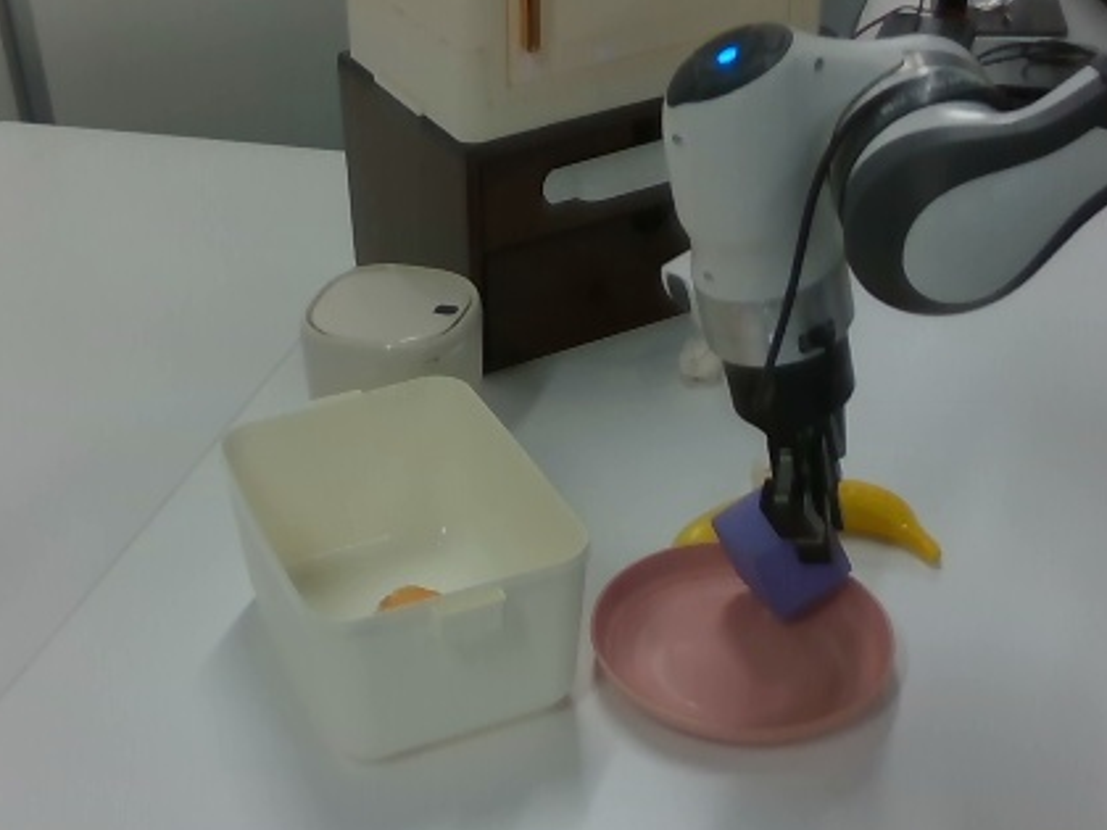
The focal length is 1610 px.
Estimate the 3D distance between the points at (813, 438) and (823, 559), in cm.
9.3
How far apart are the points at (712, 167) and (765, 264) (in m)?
0.07
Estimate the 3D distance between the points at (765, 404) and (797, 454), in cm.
4.0
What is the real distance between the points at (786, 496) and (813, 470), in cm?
3.8
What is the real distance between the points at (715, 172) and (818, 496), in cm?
25.0
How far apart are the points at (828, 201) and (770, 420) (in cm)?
14.1
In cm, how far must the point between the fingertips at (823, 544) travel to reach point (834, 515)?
2.0
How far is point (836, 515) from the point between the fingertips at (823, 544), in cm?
2.1
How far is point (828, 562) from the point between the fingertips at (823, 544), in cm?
2.2
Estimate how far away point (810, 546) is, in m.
1.04
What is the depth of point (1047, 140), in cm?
76.1
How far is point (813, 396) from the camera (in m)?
0.95
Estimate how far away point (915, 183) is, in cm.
77.5
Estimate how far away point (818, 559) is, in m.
1.05
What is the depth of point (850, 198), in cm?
81.2
